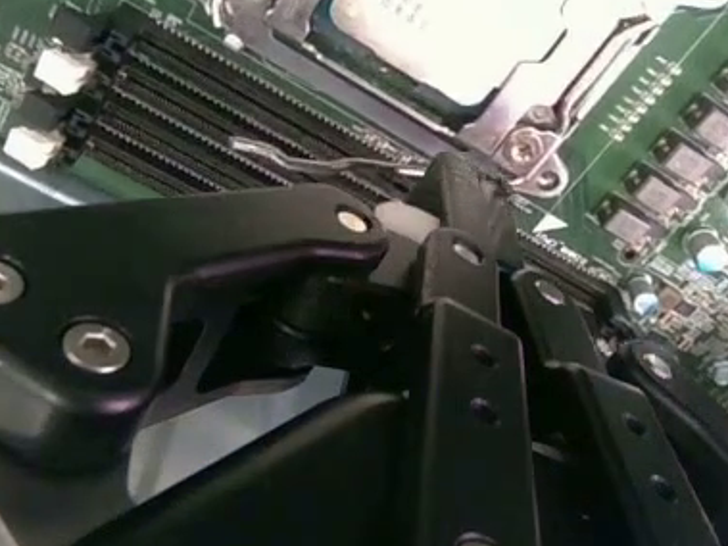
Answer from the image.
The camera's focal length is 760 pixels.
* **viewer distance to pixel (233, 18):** 0.164 meters
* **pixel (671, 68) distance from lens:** 0.166 meters
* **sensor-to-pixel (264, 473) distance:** 0.073 meters
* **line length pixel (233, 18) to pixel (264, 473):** 0.119 meters
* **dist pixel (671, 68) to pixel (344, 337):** 0.106 meters
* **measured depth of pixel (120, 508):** 0.071 meters
